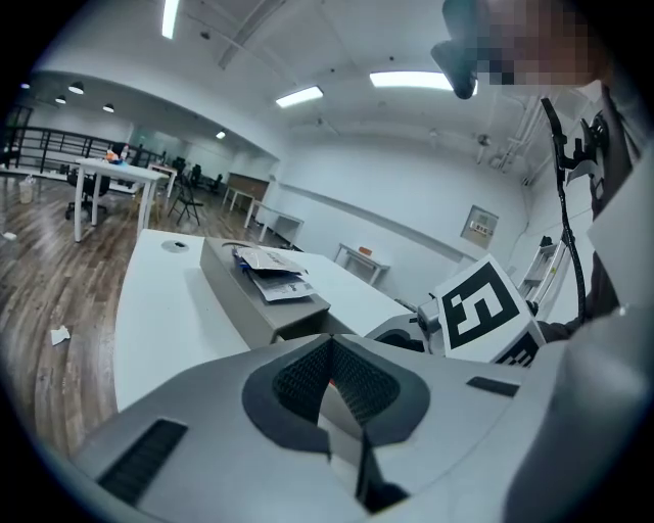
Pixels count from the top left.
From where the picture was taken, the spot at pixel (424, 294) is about 2.2 m away.
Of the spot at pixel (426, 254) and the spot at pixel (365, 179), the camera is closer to the spot at pixel (426, 254).
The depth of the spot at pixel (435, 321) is 0.1 m.
